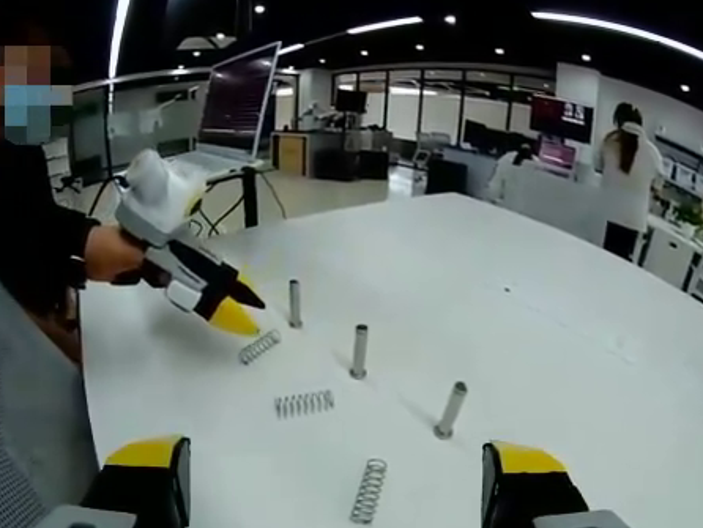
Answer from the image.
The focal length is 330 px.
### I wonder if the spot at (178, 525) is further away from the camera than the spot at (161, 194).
no

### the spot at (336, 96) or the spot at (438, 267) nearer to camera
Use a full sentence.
From the camera's viewpoint, the closer of the spot at (336, 96) and the spot at (438, 267) is the spot at (438, 267).

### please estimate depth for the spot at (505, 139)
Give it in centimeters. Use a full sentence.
The spot at (505, 139) has a depth from the camera of 457.7 cm.

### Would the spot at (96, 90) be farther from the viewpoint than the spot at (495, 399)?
yes

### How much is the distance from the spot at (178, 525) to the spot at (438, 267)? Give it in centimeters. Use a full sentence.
The segment joining the spot at (178, 525) and the spot at (438, 267) has a length of 55.6 cm.

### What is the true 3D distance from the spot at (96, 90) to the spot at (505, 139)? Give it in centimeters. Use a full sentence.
The real-world distance between the spot at (96, 90) and the spot at (505, 139) is approximately 706.3 cm.

